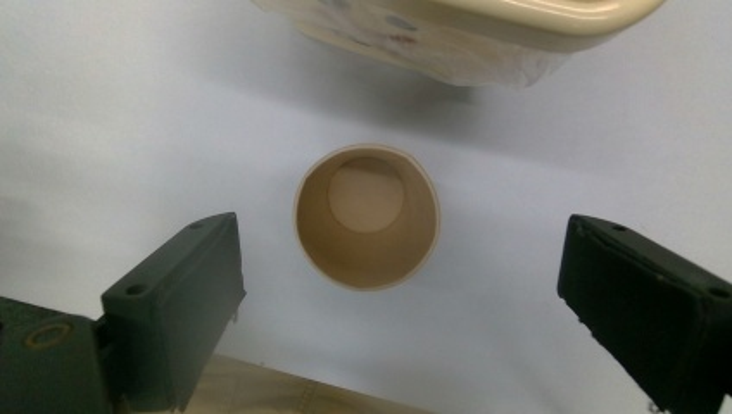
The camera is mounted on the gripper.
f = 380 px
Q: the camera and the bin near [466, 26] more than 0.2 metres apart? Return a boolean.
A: false
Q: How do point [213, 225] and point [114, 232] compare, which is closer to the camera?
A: point [213, 225]
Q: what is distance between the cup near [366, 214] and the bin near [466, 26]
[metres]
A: 0.159
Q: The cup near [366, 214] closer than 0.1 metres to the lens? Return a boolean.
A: false
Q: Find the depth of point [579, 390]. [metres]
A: 0.288
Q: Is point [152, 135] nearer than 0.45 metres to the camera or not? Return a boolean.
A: true
